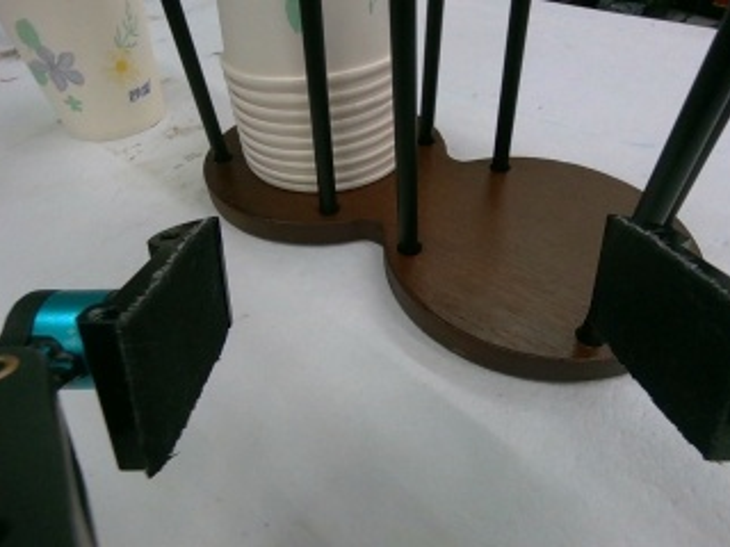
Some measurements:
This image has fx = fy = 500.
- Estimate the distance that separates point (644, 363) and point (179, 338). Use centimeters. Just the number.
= 8.4
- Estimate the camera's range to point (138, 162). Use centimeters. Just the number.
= 24.2
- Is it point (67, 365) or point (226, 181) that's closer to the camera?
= point (67, 365)
